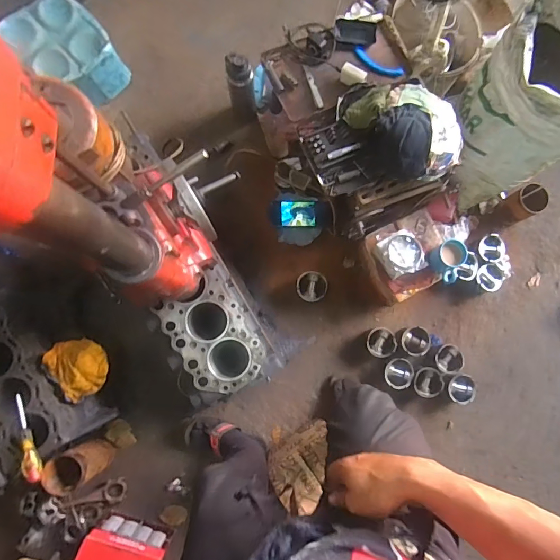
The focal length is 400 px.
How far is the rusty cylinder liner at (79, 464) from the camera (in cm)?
108.8
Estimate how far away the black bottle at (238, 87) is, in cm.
120.7
